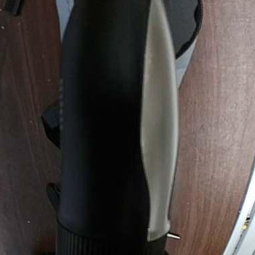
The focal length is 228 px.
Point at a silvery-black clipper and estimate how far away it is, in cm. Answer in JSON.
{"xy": [109, 124], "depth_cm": 5.5}
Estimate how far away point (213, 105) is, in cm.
18.6
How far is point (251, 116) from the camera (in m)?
0.177
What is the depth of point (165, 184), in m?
0.061
